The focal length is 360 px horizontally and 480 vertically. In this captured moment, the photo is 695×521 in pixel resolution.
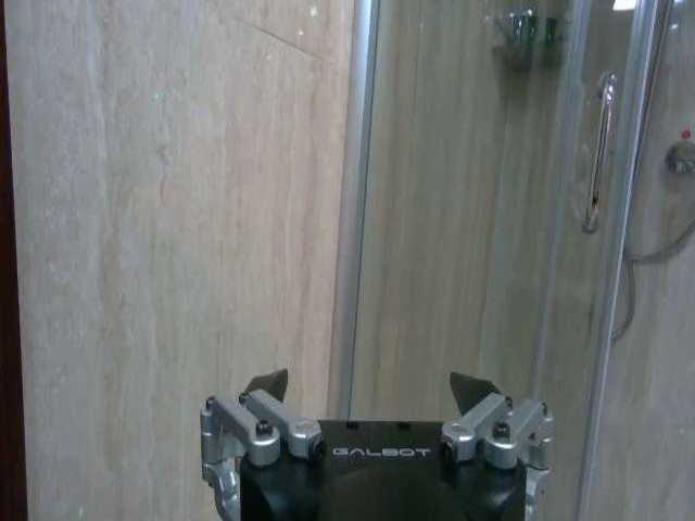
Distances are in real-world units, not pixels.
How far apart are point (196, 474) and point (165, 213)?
313 mm

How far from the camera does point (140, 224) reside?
1.507 ft

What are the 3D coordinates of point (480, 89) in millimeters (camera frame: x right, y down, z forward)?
(200, -204, 554)

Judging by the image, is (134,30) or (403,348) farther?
(403,348)

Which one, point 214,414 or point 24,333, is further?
point 24,333

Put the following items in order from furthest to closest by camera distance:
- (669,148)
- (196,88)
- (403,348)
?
(669,148) → (403,348) → (196,88)

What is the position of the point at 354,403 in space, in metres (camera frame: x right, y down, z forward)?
(0.004, 0.215, 0.728)

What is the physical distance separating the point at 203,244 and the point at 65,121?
19.0 centimetres

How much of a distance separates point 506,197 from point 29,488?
2.217ft

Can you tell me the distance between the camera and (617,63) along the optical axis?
17.99 inches

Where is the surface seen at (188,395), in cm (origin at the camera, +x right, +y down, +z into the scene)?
(-24.8, 15.0, 53.3)

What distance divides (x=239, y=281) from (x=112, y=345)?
7.20 inches

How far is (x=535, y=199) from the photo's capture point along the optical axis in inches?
20.09

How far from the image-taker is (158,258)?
48.0 cm

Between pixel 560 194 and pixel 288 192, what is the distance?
42.3cm

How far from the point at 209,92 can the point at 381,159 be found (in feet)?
1.034

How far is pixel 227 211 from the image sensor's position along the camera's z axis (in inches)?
21.36

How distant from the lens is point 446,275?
1.956 feet

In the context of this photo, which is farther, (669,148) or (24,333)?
(669,148)

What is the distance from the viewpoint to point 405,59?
642 millimetres

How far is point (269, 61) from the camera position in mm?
566

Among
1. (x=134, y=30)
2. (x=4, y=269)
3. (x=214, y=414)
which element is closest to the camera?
(x=214, y=414)

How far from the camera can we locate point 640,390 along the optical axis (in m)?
1.060
